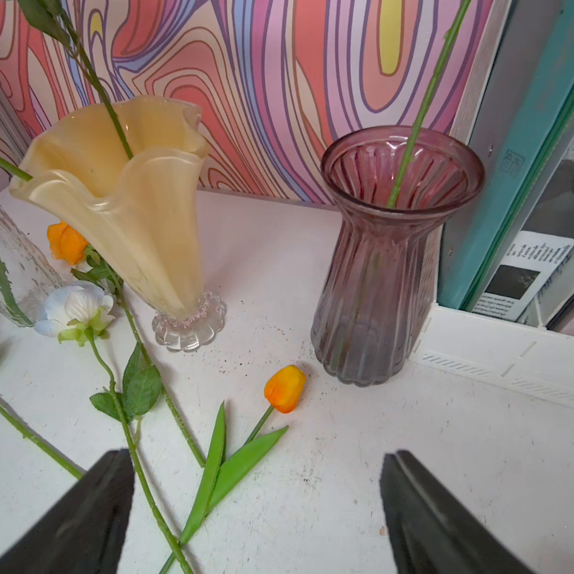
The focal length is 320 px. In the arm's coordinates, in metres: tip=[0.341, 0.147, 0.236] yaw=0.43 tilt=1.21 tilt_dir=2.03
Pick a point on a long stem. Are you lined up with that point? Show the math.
Long stem: pixel (146, 489)
Spot straight below the gripper: (283, 556)
Error right in the image ≈ -0.124 m
Error up in the image ≈ 0.045 m
Image right, in the arm's axes = (cos(yaw), sin(yaw)) = (cos(0.43), sin(0.43)) = (0.909, 0.417)
Image up, in the arm's axes = (-sin(yaw), cos(yaw)) = (-0.417, 0.909)
Move = error right × image right + error up × image up = -0.124 × (0.909, 0.417) + 0.045 × (-0.417, 0.909) = (-0.131, -0.011) m
Goal = tip + move = (0.341, 0.147) + (-0.131, -0.011) = (0.210, 0.136) m
Length of the move = √((-0.131)² + (-0.011)²) = 0.131 m
Lined up (within 0.02 m)? 0.131 ≥ 0.02, so no
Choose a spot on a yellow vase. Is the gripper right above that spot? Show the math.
Yellow vase: pixel (127, 202)
Spot straight below the gripper: (283, 556)
Error right in the image ≈ -0.094 m
Error up in the image ≈ 0.157 m
Image right, in the arm's axes = (cos(yaw), sin(yaw)) = (cos(0.43), sin(0.43)) = (0.909, 0.417)
Image up, in the arm's axes = (-sin(yaw), cos(yaw)) = (-0.417, 0.909)
Move = error right × image right + error up × image up = -0.094 × (0.909, 0.417) + 0.157 × (-0.417, 0.909) = (-0.151, 0.104) m
Goal = tip + move = (0.341, 0.147) + (-0.151, 0.104) = (0.190, 0.251) m
Length of the move = √((-0.151)² + 0.104²) = 0.183 m
Lined up (within 0.02 m)? 0.183 ≥ 0.02, so no
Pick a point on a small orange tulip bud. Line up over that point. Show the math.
Small orange tulip bud: pixel (286, 383)
Spot straight below the gripper: (283, 556)
Error right in the image ≈ 0.008 m
Error up in the image ≈ 0.126 m
Image right, in the arm's axes = (cos(yaw), sin(yaw)) = (cos(0.43), sin(0.43)) = (0.909, 0.417)
Image up, in the arm's axes = (-sin(yaw), cos(yaw)) = (-0.417, 0.909)
Move = error right × image right + error up × image up = 0.008 × (0.909, 0.417) + 0.126 × (-0.417, 0.909) = (-0.045, 0.118) m
Goal = tip + move = (0.341, 0.147) + (-0.045, 0.118) = (0.296, 0.265) m
Length of the move = √((-0.045)² + 0.118²) = 0.126 m
Lined up already (within 0.02 m)? 0.126 ≥ 0.02, so no
